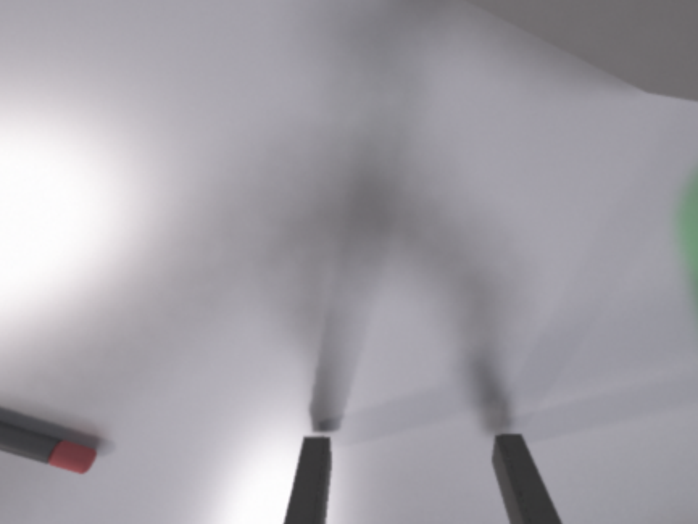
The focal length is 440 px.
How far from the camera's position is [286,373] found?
0.407ft

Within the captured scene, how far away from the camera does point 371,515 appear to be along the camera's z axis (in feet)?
0.49

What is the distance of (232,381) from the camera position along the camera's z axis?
126mm

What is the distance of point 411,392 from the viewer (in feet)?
0.41

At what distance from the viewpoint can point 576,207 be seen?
9.9cm

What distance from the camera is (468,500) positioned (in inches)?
5.73

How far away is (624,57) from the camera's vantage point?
0.220ft

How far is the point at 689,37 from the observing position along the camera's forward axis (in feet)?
0.15
